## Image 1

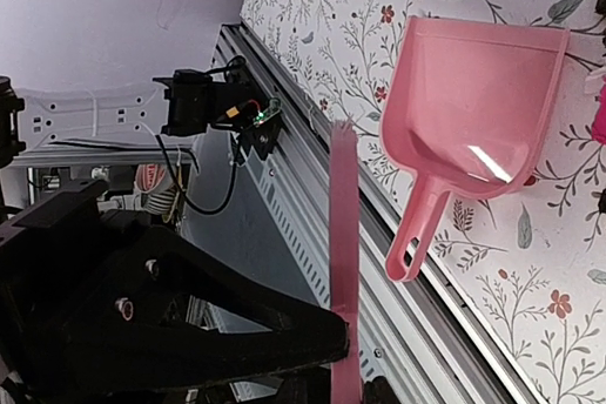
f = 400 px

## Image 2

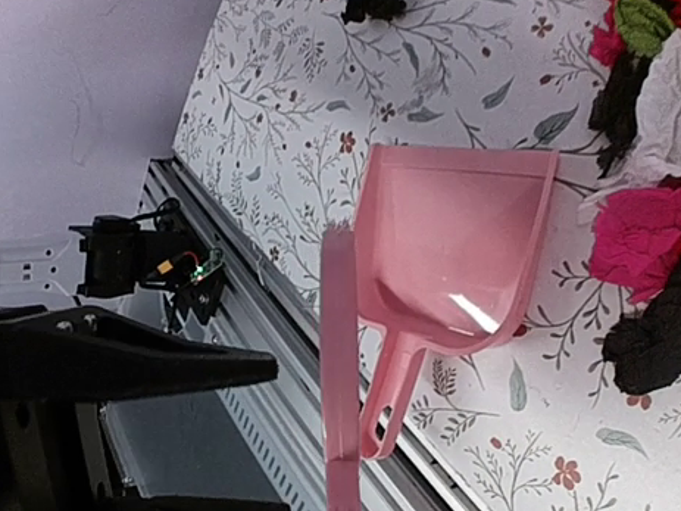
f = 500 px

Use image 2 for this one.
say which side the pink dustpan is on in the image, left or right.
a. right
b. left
a
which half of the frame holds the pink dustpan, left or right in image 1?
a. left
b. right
b
